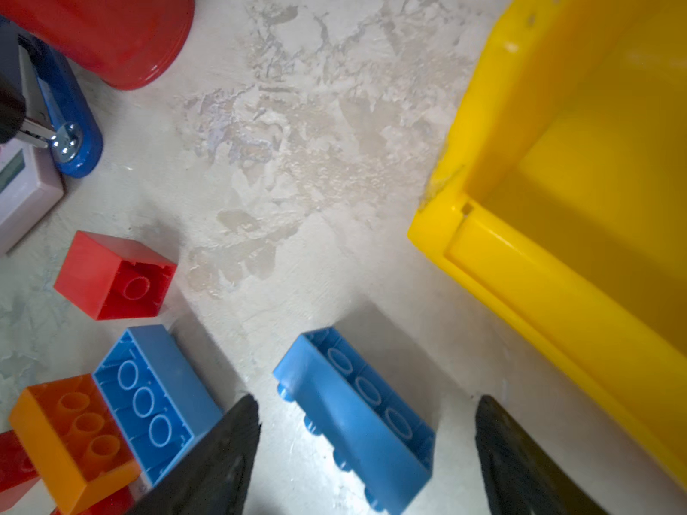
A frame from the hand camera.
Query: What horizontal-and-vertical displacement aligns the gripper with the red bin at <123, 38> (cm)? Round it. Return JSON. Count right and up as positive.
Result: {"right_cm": -15, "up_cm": 12}
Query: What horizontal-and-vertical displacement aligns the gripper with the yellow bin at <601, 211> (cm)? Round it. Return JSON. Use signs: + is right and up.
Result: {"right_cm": 10, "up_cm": 5}
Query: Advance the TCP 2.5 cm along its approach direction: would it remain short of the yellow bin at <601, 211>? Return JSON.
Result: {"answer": true}
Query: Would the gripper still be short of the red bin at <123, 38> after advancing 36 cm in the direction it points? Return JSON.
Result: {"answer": false}
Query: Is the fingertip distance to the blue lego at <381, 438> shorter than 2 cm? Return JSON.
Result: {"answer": true}
